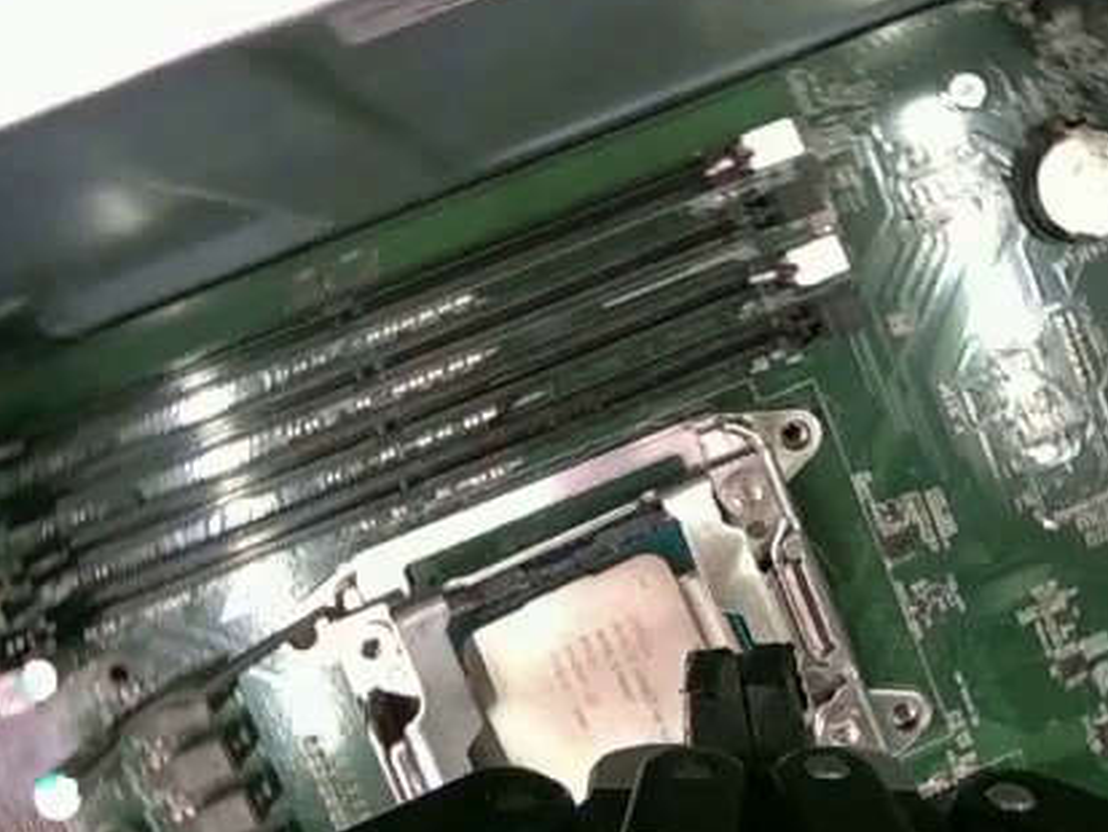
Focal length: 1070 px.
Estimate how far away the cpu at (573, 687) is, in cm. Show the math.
Real size ~ 4.0 cm
Edges: (491, 729), (697, 626)
Size in the image = sqrt((697 - 491)**2 + (729 - 626)**2) = 230 px
Depth = focal length * real size / size in the image = 1070 * 4.0 / 230 = 18.6 cm
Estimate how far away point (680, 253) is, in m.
0.189
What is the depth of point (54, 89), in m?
0.041
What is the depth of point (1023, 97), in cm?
19.8
